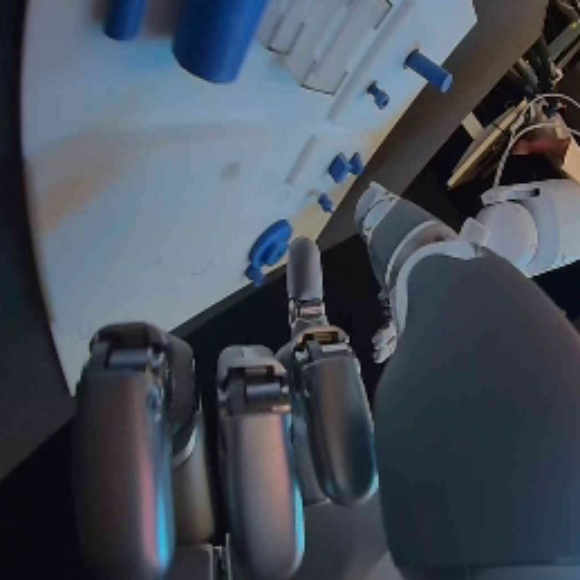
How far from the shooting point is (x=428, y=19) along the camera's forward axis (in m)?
0.21

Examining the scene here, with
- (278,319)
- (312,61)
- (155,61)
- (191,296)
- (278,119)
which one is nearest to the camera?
(155,61)

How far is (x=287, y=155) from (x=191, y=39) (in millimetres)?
167

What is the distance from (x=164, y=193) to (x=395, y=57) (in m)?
0.21

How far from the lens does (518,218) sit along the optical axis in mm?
293

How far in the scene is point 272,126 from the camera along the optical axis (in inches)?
8.74

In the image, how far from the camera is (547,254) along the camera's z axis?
29.4cm

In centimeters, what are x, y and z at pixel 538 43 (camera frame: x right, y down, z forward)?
(55.8, -51.5, 47.4)

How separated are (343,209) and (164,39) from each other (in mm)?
435

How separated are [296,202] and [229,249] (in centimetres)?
9.1

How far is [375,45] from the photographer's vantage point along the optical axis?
0.689 ft

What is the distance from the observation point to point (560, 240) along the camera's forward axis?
0.28 metres

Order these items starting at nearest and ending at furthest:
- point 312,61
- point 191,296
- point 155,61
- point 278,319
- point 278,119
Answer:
1. point 155,61
2. point 312,61
3. point 278,119
4. point 191,296
5. point 278,319

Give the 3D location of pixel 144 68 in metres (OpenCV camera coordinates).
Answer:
(-0.072, -0.081, 0.124)

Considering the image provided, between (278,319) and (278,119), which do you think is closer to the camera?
(278,119)

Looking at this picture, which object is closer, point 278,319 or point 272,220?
point 272,220

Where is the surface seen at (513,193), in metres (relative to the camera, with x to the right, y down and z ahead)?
(0.285, -0.110, 0.313)

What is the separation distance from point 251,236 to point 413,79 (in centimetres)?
22.7

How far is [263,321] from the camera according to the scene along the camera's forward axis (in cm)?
51.3

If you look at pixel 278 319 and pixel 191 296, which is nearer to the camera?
pixel 191 296

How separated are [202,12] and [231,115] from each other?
0.09 m

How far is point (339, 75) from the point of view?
189 mm

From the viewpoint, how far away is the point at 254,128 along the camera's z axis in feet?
0.69
